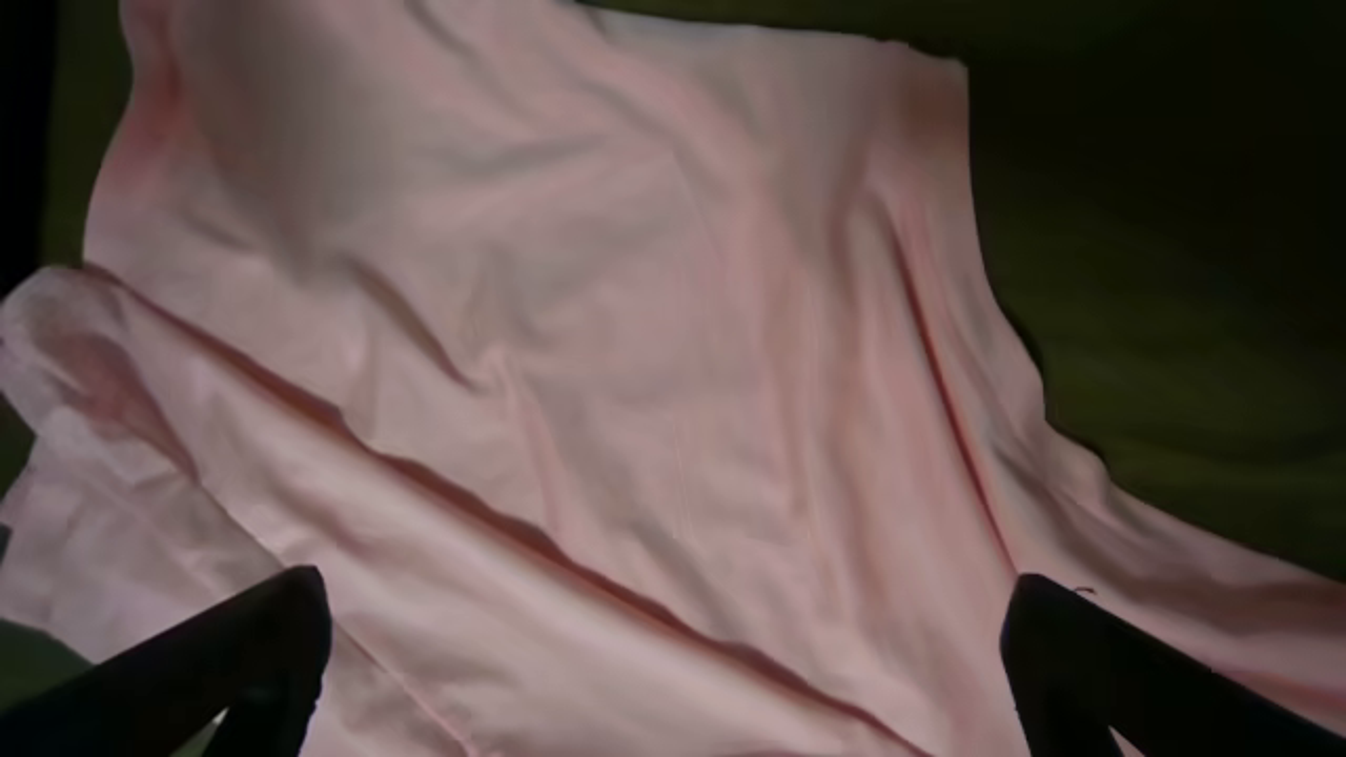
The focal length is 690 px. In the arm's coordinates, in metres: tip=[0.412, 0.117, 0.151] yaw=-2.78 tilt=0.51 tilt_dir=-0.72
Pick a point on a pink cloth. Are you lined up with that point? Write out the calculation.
Pink cloth: pixel (526, 339)
Spot straight below the gripper: (778, 480)
Gap right in the picture ≈ -0.100 m
Gap up in the picture ≈ 0.053 m
Picture right, in the arm's axes = (cos(yaw), sin(yaw)) = (cos(-2.78), sin(-2.78)) = (-0.935, -0.354)
Picture up, in the arm's axes = (-sin(yaw), cos(yaw)) = (0.354, -0.935)
Move = gap right × picture right + gap up × picture up = -0.100 × (-0.935, -0.354) + 0.053 × (0.354, -0.935) = (0.112, -0.014) m
New position = tip + move = (0.412, 0.117) + (0.112, -0.014) = (0.524, 0.103) m
Distance to move = √(0.112² + (-0.014)²) = 0.113 m
Lined up (within 0.02 m)? 0.113 ≥ 0.02, so no
